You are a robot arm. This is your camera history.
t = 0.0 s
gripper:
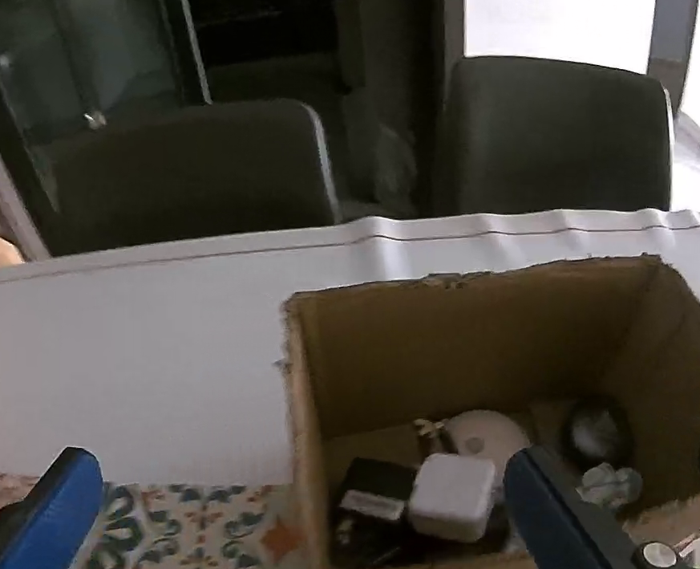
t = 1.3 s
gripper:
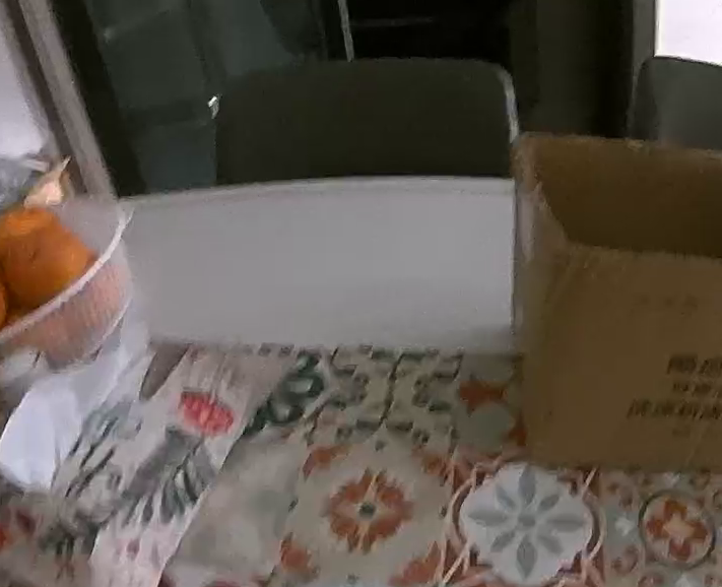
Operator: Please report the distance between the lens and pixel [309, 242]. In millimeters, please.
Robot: 607
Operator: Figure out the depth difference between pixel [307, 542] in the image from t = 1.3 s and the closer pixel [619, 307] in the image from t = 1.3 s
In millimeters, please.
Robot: 52
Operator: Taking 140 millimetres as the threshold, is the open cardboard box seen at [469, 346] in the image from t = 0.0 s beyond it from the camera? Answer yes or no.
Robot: yes
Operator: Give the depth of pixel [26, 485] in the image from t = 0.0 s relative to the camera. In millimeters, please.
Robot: 326
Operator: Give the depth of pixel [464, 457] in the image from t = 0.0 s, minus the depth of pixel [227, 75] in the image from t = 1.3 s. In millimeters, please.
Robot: -1345
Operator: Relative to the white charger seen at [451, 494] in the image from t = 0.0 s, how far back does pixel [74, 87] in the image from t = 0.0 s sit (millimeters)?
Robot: 1014
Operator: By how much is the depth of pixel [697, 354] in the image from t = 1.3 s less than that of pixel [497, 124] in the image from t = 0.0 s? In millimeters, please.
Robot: 382
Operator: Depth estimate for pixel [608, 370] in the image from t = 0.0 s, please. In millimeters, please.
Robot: 328
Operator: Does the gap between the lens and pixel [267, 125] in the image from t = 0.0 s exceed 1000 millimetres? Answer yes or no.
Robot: no
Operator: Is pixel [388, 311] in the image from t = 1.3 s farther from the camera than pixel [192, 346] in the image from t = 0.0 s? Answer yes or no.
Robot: yes
